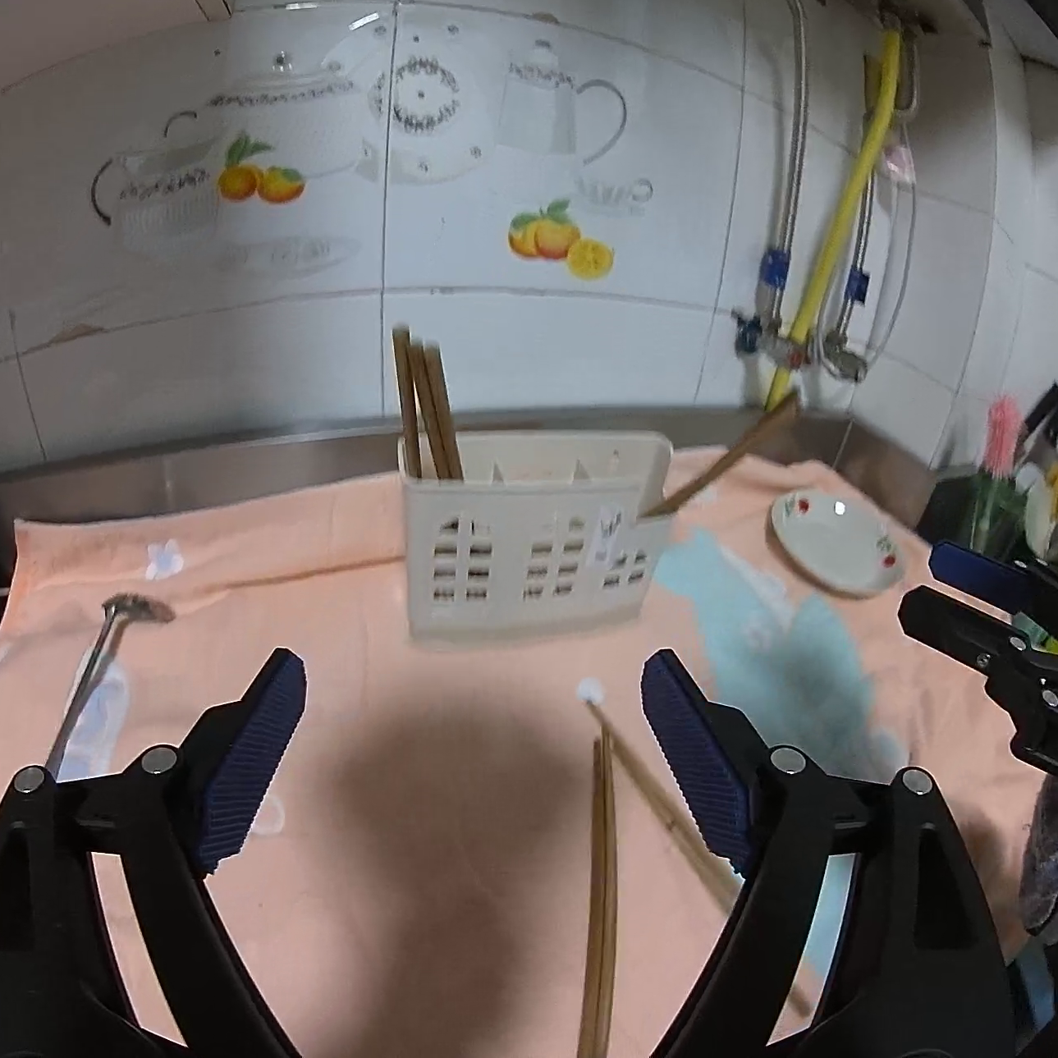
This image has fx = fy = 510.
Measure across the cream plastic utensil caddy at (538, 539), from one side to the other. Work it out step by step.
True span ~ 14.7 cm
Opposite edges: (538, 432), (538, 634)
Span in pixels = 634 - 432 = 202 px
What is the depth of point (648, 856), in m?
0.236
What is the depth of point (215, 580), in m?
0.384
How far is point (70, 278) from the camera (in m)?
0.266
